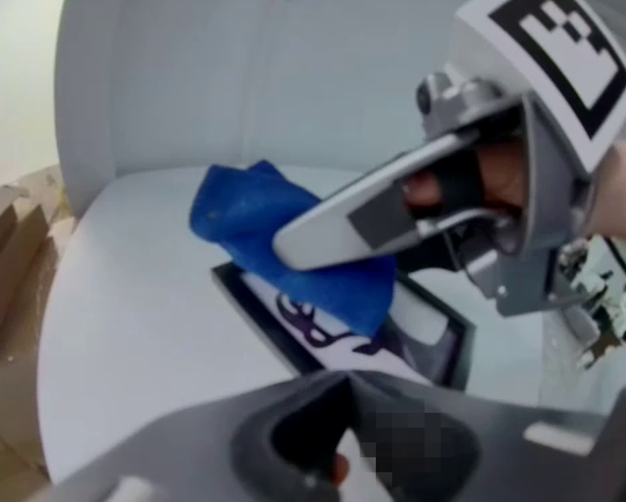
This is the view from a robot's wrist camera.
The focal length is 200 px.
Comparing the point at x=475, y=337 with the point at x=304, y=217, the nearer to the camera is the point at x=304, y=217.
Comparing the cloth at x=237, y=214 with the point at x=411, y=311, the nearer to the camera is the cloth at x=237, y=214.
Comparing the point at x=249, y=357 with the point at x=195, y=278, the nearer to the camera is the point at x=249, y=357.
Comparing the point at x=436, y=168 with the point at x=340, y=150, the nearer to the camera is the point at x=436, y=168.
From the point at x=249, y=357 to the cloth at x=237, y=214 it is 3.6 inches.
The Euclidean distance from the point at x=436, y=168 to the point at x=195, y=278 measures 7.2 inches.
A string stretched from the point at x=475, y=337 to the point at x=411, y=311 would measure 2.9 inches.
